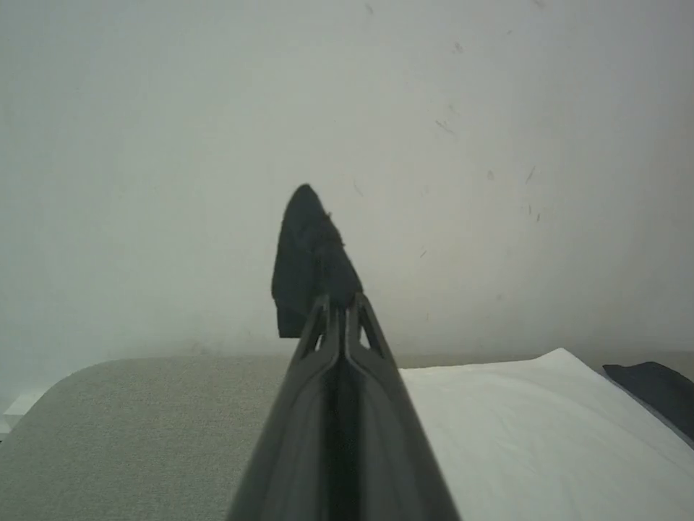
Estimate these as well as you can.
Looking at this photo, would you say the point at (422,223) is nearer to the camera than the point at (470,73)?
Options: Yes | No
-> No
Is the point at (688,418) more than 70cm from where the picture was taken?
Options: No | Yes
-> No
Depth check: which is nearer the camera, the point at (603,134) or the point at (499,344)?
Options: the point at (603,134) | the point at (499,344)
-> the point at (603,134)
